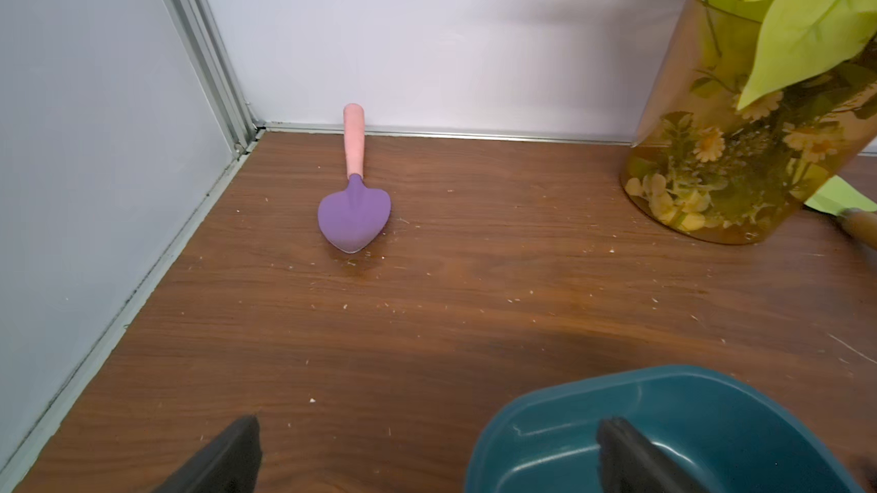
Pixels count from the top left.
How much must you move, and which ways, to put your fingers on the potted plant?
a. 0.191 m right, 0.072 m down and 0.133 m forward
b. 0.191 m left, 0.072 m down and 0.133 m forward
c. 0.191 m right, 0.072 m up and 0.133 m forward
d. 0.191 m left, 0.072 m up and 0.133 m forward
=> c
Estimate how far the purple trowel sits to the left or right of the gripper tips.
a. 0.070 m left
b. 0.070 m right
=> a
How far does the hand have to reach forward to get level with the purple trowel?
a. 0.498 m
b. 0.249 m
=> b
